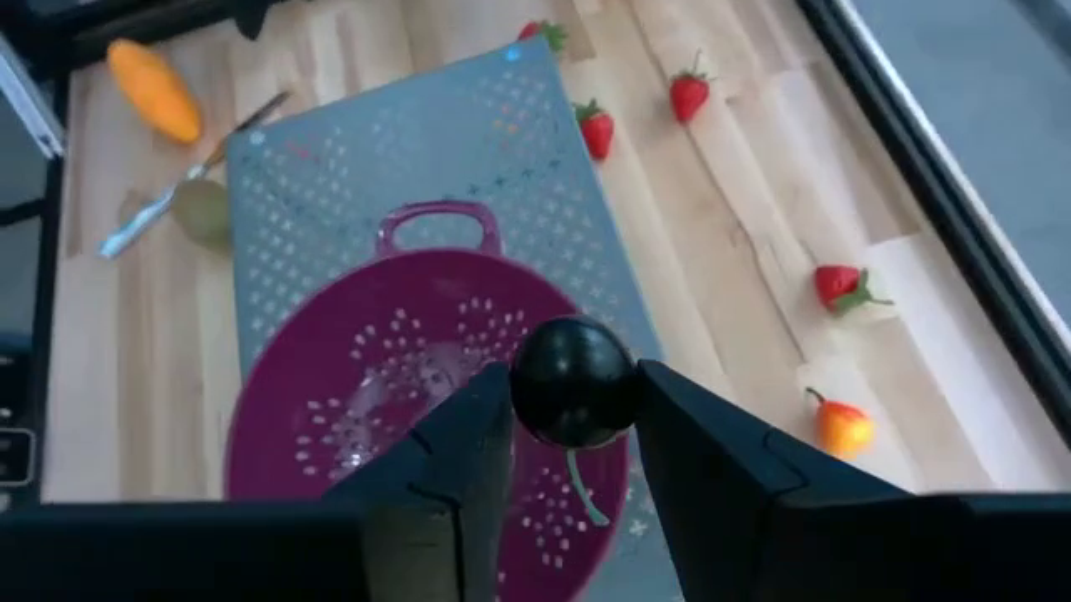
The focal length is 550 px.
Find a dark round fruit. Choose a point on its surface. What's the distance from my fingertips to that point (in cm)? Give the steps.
Where the fingertips would meet: at (586, 392), depth ≈ 10.9 cm
Dark round fruit: at (571, 383), depth ≈ 9.9 cm
Ahead = object depth - fingertip depth = 9.9 - 10.9 = -1.0 cm
Right of the fingertips ≈ -0.4 cm
Down from the fingertips ≈ -0.3 cm
Total distance = √(ahead² + right² + down²) = √((-1.0)² + (-0.4)² + (-0.3)²) = 1.1 cm
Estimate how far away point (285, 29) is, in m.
0.564
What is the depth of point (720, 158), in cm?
44.6
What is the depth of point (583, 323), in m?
0.106
